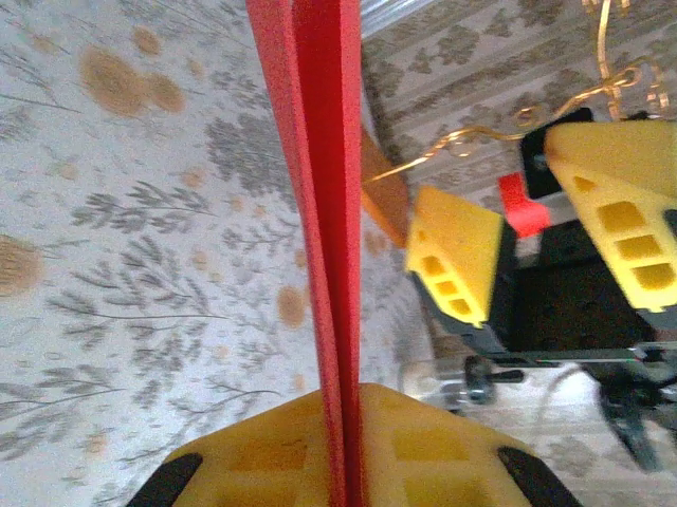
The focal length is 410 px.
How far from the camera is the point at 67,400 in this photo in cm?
20.2

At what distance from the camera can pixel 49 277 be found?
20.9 centimetres

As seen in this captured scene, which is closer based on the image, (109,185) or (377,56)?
(109,185)

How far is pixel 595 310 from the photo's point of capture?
16.7cm

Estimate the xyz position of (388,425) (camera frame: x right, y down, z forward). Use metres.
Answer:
(0.008, 0.030, 0.072)

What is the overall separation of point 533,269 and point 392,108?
62.2 cm

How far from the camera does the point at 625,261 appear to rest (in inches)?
4.95

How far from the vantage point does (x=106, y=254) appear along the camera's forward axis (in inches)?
9.39

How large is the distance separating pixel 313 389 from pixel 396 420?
0.321m

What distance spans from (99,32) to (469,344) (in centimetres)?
30.1

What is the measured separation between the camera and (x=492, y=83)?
2.228ft

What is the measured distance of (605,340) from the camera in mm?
157

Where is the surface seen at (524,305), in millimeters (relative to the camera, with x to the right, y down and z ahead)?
(85, 24, 191)

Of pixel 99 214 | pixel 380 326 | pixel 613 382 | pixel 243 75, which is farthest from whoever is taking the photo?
pixel 380 326

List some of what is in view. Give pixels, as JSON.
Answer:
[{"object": "paper", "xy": [312, 158]}]

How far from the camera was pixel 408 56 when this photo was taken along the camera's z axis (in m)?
0.737

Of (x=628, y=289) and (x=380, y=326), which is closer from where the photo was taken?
(x=628, y=289)

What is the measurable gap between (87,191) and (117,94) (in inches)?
3.06
